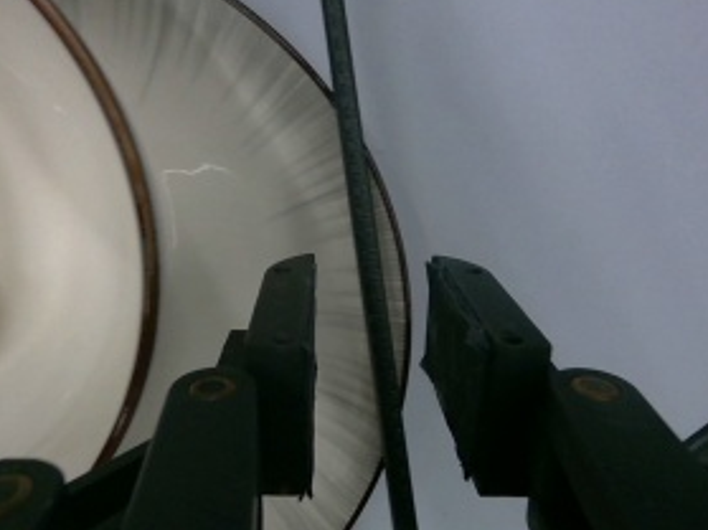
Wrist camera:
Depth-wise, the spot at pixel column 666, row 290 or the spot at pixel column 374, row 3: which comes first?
spot at pixel column 374, row 3
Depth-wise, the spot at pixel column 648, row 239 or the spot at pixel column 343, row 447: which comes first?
spot at pixel column 343, row 447
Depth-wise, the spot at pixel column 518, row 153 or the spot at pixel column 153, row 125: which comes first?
spot at pixel column 153, row 125
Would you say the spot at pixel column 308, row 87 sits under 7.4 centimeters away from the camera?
no
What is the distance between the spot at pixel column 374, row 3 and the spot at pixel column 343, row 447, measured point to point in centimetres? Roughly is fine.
12
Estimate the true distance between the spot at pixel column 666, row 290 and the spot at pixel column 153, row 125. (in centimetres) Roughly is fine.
17
